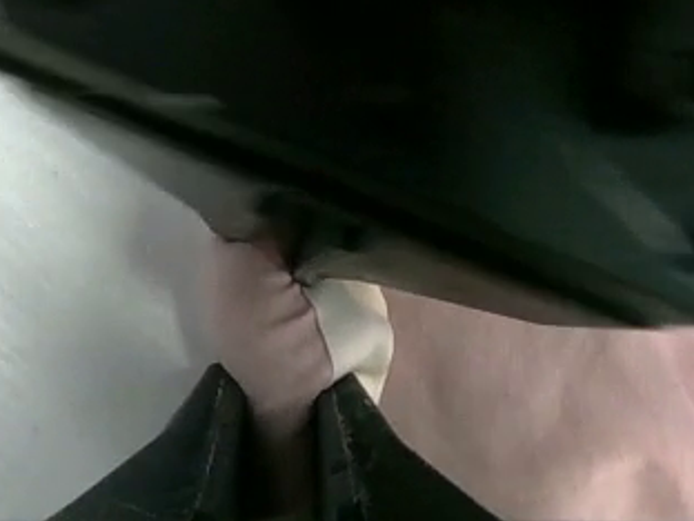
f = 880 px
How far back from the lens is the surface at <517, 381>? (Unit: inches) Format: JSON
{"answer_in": 6.4}
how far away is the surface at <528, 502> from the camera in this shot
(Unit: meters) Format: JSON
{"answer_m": 0.164}
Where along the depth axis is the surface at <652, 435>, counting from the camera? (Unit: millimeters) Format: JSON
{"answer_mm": 168}
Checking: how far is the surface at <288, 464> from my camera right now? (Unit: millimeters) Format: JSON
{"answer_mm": 135}
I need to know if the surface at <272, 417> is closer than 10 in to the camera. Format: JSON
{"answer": true}
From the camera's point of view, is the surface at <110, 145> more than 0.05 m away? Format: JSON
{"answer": true}
